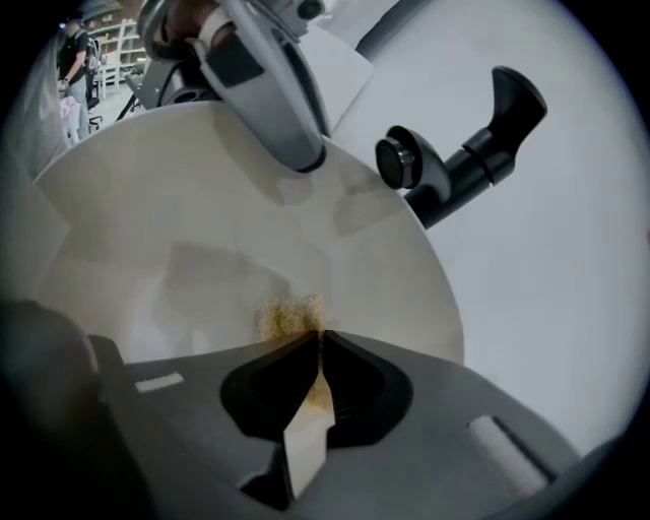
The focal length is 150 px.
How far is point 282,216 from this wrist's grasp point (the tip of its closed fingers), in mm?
87

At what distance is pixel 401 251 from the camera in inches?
4.16

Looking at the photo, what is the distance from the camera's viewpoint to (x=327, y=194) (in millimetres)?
105

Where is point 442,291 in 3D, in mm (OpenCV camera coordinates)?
(88, 25, 95)

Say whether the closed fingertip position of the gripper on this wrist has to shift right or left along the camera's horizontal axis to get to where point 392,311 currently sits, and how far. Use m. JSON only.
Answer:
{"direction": "right", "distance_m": 0.063}

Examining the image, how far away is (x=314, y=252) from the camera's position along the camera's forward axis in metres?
0.122

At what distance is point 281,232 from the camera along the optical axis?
0.377 feet

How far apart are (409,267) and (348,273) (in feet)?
0.155

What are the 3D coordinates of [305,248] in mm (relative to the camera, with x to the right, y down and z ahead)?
(-14, -7, 121)

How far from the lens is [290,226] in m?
0.115

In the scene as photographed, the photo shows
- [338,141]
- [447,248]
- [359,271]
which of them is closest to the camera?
[359,271]

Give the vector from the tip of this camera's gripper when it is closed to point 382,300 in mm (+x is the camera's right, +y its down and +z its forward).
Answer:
(55, -19, 10)

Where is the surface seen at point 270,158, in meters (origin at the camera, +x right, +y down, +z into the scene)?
(-0.035, -0.066, 0.089)

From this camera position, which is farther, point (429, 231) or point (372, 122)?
point (372, 122)

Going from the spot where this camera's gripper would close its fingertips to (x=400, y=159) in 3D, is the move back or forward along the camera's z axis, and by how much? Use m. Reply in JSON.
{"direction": "back", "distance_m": 0.055}

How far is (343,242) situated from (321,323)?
68 mm

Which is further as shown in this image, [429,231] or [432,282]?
[429,231]

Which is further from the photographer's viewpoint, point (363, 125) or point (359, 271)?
point (363, 125)

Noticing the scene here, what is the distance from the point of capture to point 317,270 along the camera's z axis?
0.407 ft

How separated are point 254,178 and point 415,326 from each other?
0.539 feet

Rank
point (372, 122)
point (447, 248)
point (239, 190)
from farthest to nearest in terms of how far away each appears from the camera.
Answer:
point (372, 122) → point (447, 248) → point (239, 190)

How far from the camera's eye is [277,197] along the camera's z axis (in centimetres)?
10.5

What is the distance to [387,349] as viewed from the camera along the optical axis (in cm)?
7.3

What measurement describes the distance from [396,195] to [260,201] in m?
0.097

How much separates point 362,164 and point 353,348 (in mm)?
114

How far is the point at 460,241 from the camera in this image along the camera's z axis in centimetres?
16.2

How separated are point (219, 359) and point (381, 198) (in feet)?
0.437
